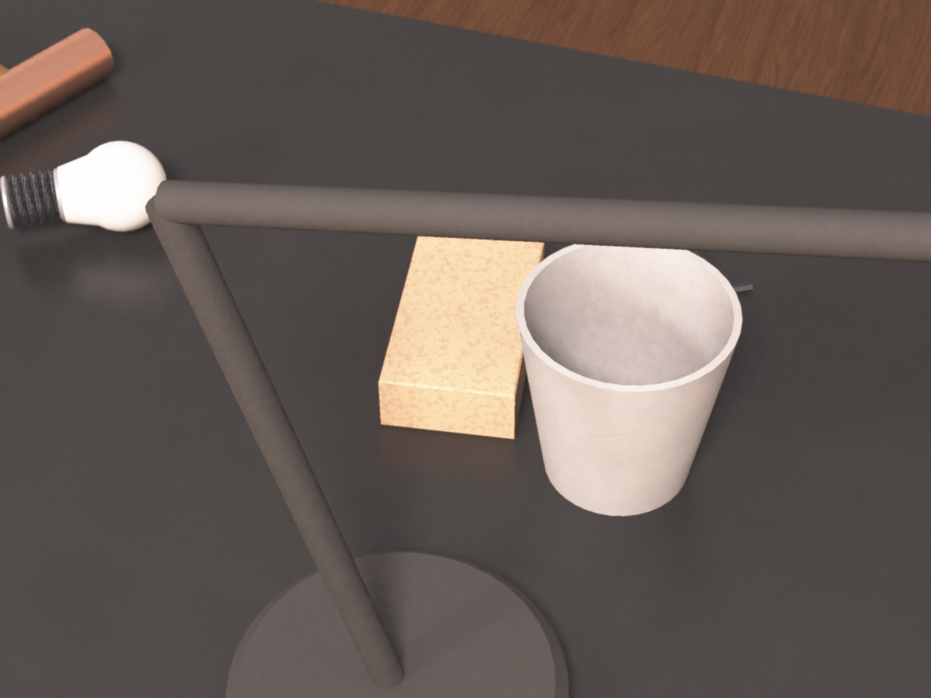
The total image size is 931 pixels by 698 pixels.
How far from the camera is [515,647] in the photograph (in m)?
0.614

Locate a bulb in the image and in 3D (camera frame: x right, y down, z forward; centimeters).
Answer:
(88, 190), at (-17.2, -7.2, 77.9)

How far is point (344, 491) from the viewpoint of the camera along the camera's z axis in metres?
0.691

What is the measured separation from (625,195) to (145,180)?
22.8cm

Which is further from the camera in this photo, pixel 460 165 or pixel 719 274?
pixel 460 165

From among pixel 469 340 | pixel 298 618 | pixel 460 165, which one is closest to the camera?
pixel 298 618

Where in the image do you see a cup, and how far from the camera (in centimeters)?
(624, 343), 69.9 centimeters

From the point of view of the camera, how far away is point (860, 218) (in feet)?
1.344

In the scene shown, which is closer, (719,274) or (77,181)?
(719,274)

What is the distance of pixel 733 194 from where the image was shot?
2.701 feet

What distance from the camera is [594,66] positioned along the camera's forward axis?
2.951 ft

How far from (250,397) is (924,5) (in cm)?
192.6

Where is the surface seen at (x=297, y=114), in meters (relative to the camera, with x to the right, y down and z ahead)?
(-0.086, -0.120, 0.871)

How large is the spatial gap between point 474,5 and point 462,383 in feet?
5.369

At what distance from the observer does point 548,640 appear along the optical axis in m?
0.616

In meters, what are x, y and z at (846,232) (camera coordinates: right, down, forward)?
(0.091, -0.028, 0.410)

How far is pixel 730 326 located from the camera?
2.109 ft

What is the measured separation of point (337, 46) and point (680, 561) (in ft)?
1.252

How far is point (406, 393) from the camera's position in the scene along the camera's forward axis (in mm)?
700
